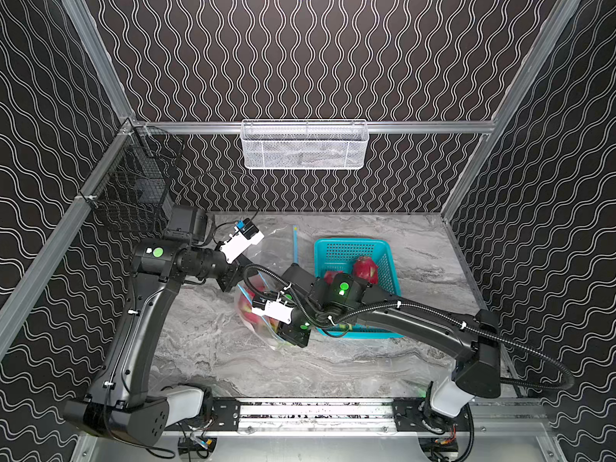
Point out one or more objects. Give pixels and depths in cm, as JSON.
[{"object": "aluminium base rail", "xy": [281, 417], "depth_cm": 77.1}]
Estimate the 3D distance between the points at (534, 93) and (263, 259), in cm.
97.2
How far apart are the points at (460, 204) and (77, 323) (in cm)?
136.0
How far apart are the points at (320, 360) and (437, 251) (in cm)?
62.1
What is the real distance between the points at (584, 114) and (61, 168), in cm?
121.5
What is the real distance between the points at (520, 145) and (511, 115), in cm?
11.5
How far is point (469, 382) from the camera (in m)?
0.446
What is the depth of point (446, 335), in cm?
44.0
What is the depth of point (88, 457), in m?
0.704
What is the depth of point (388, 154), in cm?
105.3
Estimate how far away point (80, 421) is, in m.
0.366
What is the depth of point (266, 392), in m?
0.799
